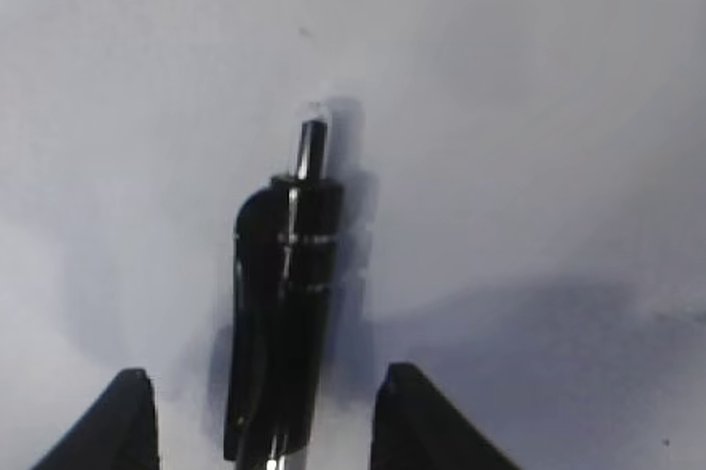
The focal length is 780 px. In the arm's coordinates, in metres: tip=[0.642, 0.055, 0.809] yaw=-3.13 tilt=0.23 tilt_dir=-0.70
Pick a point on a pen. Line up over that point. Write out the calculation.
Pen: pixel (286, 224)
Where the gripper would land: (260, 384)
Offset right in the image ≈ 0.004 m
Offset up in the image ≈ 0.025 m
Image right, in the arm's axes = (cos(yaw), sin(yaw)) = (cos(-3.13), sin(-3.13)) = (-1.000, -0.012)
Image up, in the arm's axes = (-sin(yaw), cos(yaw)) = (0.012, -1.000)
Move = offset right × image right + offset up × image up = 0.004 × (-1.000, -0.012) + 0.025 × (0.012, -1.000) = (-0.004, -0.025) m
Goal = tip + move = (0.642, 0.055) + (-0.004, -0.025) = (0.638, 0.030) m
Distance to move = √((-0.004)² + (-0.025)²) = 0.025 m
Lined up before moving (within 0.02 m)? 0.025 ≥ 0.02, so no
